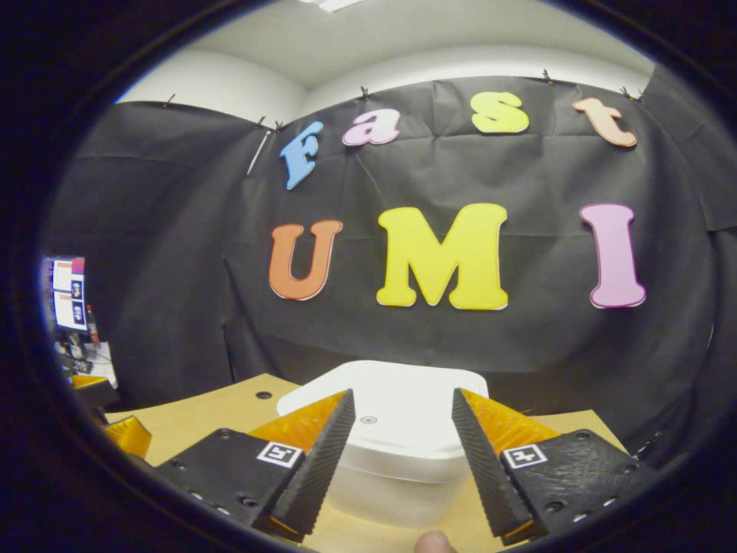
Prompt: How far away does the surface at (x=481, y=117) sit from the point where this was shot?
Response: ~56.2 cm

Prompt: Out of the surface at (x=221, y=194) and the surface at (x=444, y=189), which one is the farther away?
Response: the surface at (x=221, y=194)

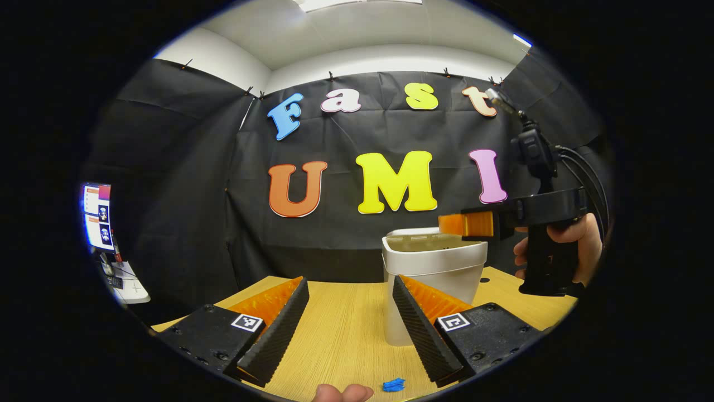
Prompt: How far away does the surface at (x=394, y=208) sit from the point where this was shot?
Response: ~75.1 cm

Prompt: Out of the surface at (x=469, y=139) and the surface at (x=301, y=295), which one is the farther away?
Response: the surface at (x=469, y=139)

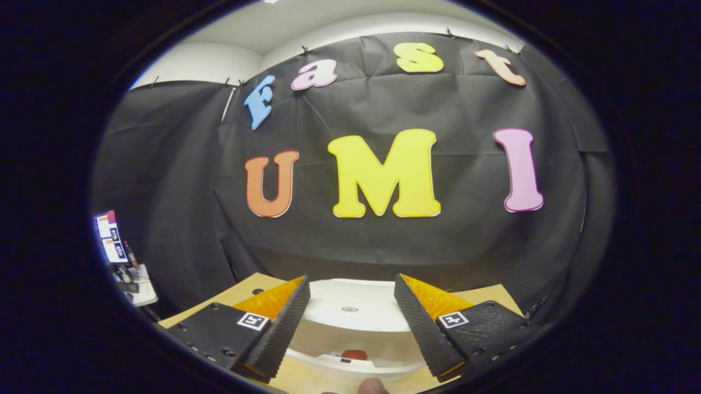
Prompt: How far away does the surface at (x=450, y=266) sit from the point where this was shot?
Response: ~46.6 cm

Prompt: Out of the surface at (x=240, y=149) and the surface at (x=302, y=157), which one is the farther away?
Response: the surface at (x=240, y=149)

